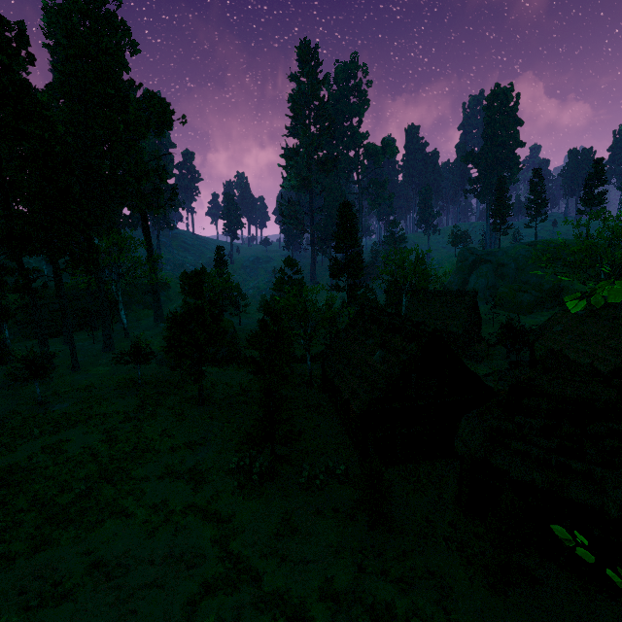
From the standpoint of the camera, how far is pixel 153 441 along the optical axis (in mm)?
21297

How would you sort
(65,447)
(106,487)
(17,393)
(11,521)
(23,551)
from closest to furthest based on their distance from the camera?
(23,551) → (11,521) → (106,487) → (65,447) → (17,393)

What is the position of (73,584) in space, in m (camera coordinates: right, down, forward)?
(-9.18, 10.57, 12.02)

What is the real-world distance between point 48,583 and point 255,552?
7.93 metres

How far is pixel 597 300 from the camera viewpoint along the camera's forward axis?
5156mm

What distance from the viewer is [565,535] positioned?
3.88 metres

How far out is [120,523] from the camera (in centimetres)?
1487

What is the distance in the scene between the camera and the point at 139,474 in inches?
724

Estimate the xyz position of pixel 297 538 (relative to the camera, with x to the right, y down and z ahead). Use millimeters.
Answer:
(-591, 10259, 14000)

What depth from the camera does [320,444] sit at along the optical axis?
20781 mm

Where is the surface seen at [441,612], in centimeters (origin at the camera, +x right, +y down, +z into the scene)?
(455, 1051, 1083)

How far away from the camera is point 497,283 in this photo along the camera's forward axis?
66.7 metres

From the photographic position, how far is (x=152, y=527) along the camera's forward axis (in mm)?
14586

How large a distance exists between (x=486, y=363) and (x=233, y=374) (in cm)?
2920

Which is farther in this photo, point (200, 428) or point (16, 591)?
point (200, 428)

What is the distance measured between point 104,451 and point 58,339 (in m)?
38.3

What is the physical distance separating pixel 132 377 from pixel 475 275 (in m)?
66.6

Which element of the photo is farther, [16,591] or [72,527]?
[72,527]

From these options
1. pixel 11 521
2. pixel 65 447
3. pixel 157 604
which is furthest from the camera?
pixel 65 447

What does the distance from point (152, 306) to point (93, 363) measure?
30840 mm

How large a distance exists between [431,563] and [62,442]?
22.9 m

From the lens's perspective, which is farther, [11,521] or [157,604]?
[11,521]

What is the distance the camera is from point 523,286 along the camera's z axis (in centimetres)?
6028
